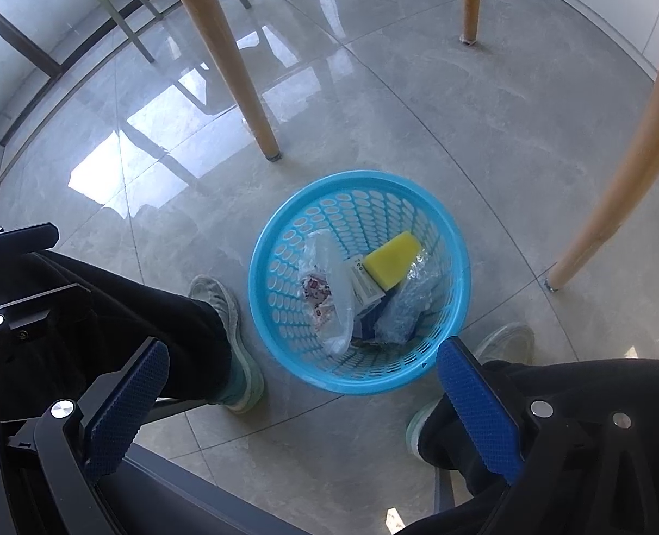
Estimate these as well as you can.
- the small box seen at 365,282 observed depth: 47 cm
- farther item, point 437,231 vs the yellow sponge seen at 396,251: the yellow sponge seen at 396,251
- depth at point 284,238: 45 cm
